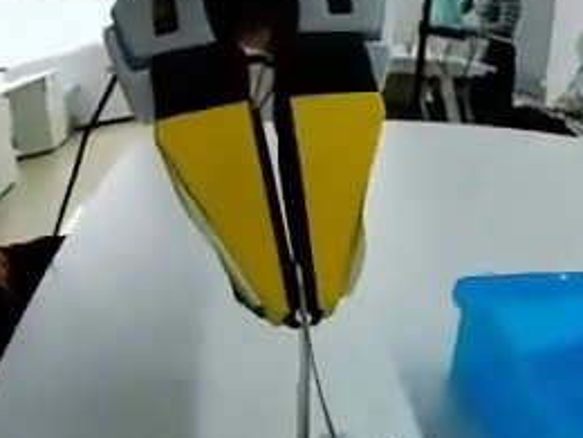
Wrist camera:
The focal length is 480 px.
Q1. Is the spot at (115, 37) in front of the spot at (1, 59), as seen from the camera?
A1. yes

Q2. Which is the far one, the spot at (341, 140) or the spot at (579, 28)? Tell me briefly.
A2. The spot at (579, 28).

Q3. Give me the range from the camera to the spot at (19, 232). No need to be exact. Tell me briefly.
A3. Approximately 232cm.

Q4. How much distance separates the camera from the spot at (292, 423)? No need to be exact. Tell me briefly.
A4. Roughly 20cm.

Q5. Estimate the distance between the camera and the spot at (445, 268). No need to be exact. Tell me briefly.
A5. Close to 33cm.

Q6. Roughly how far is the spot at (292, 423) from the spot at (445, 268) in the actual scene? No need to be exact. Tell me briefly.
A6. Estimated: 18cm.

